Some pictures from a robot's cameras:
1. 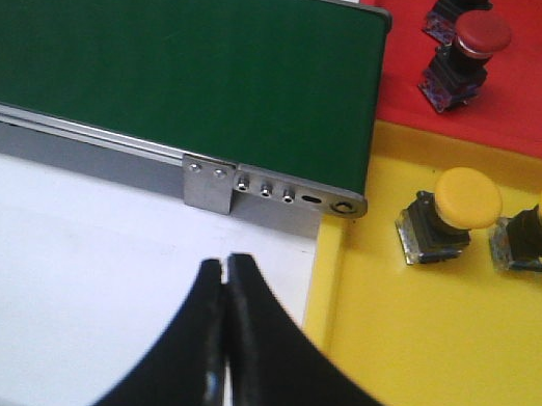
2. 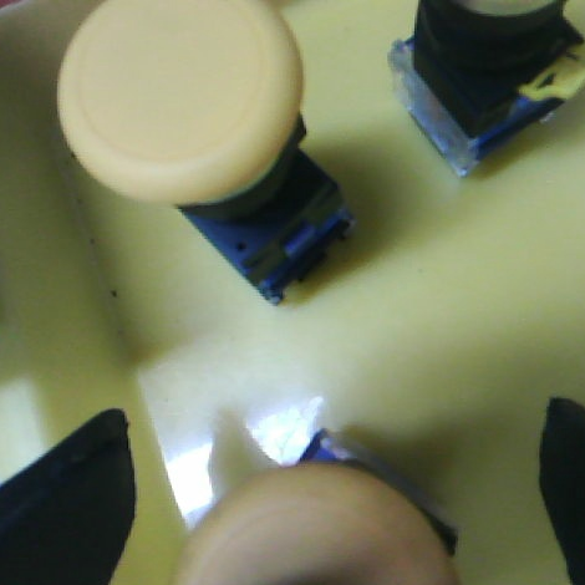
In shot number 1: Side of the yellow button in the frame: right.
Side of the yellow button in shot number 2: left.
